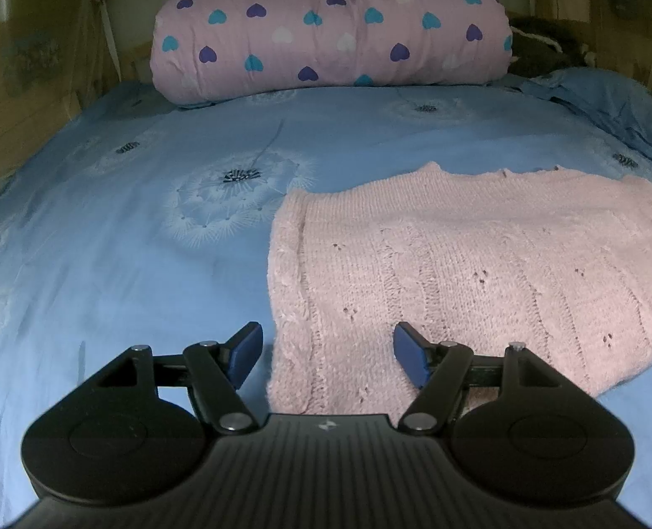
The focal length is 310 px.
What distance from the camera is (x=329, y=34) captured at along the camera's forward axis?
1.667 feet

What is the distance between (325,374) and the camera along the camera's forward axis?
13.8cm

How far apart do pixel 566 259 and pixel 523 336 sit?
7.2 cm

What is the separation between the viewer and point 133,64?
0.977 metres

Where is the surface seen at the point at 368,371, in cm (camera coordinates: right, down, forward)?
(2.0, 5.0, 14.0)

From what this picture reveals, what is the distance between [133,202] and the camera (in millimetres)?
332

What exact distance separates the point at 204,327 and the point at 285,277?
0.227ft

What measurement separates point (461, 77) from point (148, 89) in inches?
48.29

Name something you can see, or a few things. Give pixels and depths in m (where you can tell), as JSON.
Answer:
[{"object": "blue bed sheet", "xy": [120, 265], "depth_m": 0.248}, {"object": "blue pillow", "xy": [600, 98]}, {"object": "pale pink knitted sweater", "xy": [454, 265], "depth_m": 0.151}, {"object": "wooden wall", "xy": [37, 98]}]

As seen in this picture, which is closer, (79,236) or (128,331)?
(128,331)

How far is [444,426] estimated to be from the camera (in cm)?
6.1

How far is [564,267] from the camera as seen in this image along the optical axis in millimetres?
155

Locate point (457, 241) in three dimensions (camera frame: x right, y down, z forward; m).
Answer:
(0.072, -0.012, 0.161)

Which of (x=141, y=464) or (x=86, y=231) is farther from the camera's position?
(x=86, y=231)

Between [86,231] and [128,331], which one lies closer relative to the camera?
[128,331]

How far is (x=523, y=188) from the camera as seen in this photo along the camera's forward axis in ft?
0.862

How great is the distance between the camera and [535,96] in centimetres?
57.3

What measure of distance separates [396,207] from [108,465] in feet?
0.782
